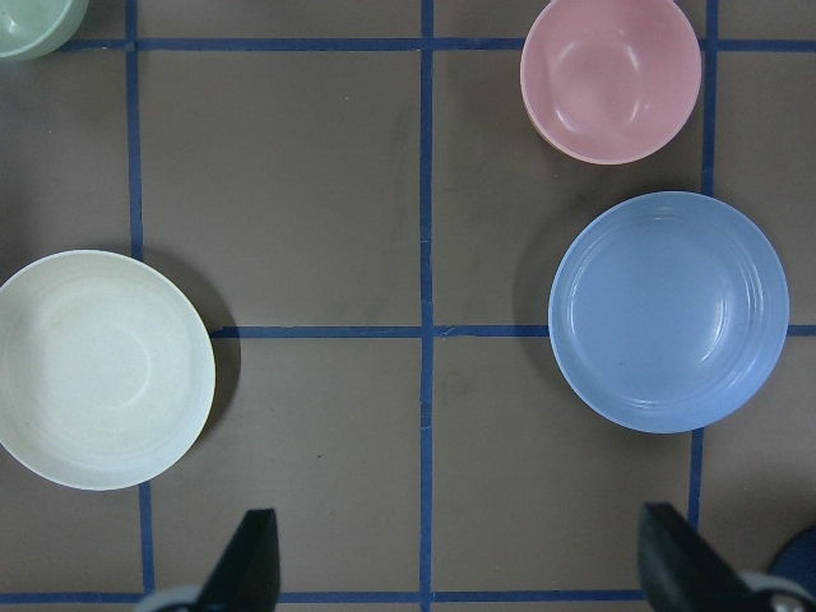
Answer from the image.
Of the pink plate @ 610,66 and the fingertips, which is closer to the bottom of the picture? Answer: the fingertips
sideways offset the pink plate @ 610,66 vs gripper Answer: right: 15.1 centimetres
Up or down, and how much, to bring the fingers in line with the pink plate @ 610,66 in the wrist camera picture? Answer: up: 21.7 centimetres
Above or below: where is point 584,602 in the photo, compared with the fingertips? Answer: below
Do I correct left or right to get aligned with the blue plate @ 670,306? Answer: right
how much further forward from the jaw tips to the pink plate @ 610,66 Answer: 35.4 centimetres
